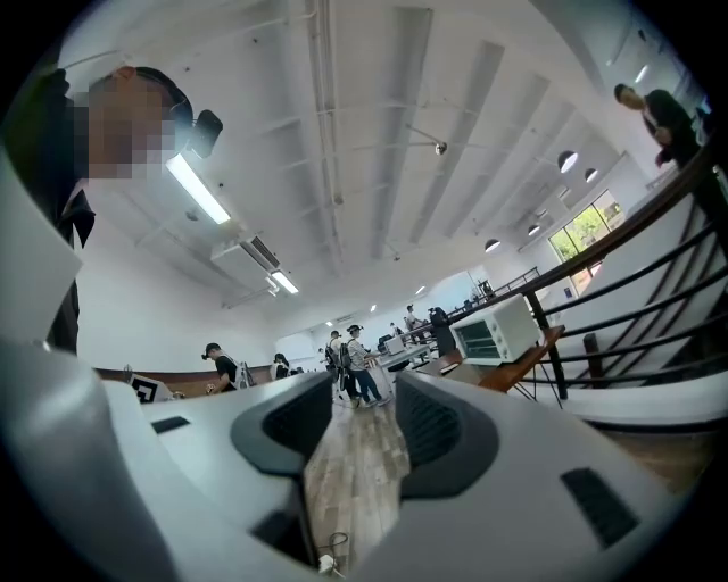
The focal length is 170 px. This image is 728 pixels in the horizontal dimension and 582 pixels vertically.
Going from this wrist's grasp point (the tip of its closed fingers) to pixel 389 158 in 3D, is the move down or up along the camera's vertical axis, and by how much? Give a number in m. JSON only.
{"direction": "up", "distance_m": 2.275}

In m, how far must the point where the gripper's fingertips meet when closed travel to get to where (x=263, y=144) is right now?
2.594

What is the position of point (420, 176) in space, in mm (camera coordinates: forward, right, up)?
(3123, 1207, 2331)

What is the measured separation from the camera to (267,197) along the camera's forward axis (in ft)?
7.272

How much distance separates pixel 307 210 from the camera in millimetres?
2749

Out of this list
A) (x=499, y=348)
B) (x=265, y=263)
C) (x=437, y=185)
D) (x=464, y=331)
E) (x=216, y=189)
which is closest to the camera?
(x=499, y=348)

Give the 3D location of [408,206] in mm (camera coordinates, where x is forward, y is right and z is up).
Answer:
(3930, 1144, 2021)

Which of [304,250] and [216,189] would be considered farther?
[304,250]

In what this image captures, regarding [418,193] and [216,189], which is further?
[418,193]

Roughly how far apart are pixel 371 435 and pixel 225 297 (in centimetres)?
404.4

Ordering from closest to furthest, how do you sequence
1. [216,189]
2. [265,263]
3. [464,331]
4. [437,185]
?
[464,331] → [216,189] → [265,263] → [437,185]

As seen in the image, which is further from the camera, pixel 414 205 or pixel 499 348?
pixel 414 205

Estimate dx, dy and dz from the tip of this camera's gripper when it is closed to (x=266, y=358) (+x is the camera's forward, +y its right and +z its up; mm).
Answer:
(4051, -2639, -1908)

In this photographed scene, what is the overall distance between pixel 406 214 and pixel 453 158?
1746mm

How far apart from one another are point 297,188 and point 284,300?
3.751 meters

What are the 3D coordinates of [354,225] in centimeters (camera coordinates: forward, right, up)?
(380.6, -19.5, 143.3)

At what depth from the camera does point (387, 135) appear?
82.38 inches

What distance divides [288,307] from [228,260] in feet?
10.455

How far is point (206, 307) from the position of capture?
2663 mm

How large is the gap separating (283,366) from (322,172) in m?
3.861

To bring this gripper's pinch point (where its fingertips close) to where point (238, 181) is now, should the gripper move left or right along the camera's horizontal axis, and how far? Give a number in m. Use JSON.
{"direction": "left", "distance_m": 1.661}

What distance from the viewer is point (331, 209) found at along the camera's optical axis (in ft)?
9.298

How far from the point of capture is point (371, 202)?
3.369 m

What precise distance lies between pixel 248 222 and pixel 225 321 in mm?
2249

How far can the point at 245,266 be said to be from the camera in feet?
7.894

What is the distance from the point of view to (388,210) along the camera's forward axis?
3.629 m

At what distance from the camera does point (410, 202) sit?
3.821 meters
